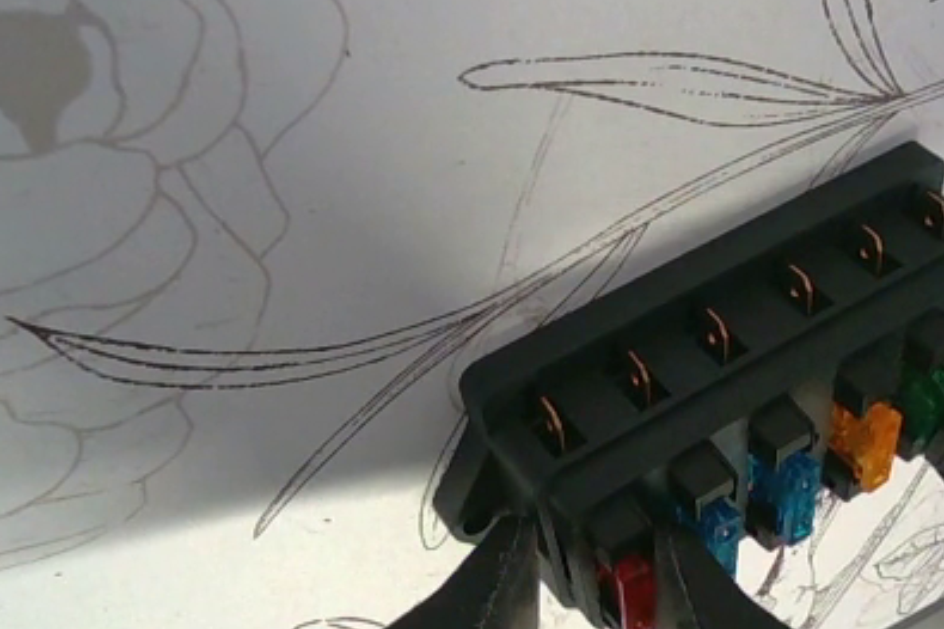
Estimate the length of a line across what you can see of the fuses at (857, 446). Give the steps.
Actual size ≈ 1.1 cm
Endpoints: (830, 446), (897, 446)
Apparent size = 897 - 830 = 67 px
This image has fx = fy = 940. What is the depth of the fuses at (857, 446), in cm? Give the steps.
Depth = focal length * actual size / apparent size = 940 * 1.1 / 67 = 15.4 cm
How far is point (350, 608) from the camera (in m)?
0.161
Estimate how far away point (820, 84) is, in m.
0.145
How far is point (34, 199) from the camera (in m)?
0.092
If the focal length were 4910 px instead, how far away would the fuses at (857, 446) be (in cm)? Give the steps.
Depth = focal length * actual size / apparent size = 4910 * 1.1 / 67 = 80.6 cm
